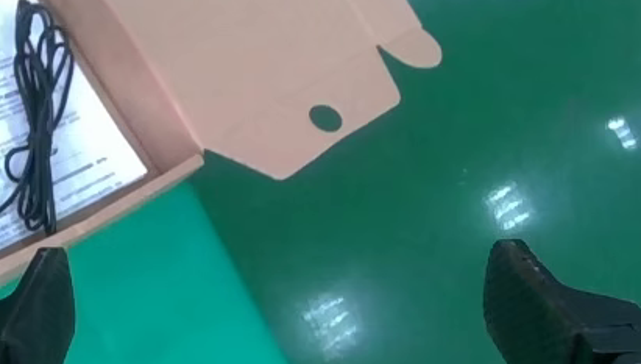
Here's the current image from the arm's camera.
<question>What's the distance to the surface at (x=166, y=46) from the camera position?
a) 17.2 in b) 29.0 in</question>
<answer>a</answer>
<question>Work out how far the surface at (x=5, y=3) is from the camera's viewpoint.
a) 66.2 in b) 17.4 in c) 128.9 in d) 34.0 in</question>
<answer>b</answer>
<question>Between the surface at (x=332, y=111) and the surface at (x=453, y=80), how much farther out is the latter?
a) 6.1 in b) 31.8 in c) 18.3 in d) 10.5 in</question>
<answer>a</answer>
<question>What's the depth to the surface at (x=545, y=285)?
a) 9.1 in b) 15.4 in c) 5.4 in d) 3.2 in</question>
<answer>c</answer>
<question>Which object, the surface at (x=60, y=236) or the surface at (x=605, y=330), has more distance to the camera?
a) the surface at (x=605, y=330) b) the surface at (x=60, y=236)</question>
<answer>b</answer>
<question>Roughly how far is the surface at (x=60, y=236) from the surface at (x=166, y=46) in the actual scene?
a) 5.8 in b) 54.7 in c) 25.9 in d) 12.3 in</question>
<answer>a</answer>
